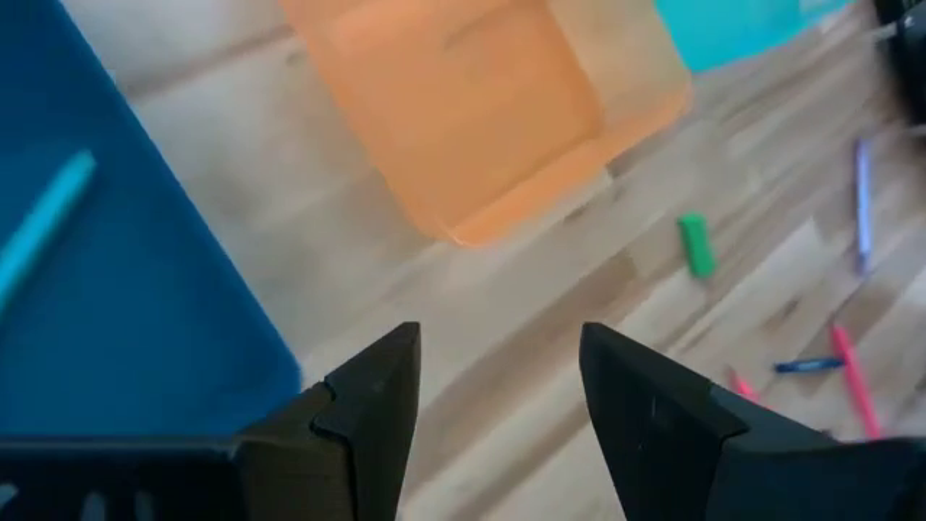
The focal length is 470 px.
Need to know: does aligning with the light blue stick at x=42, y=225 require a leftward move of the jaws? yes
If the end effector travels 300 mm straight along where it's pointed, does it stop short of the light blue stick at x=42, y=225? no
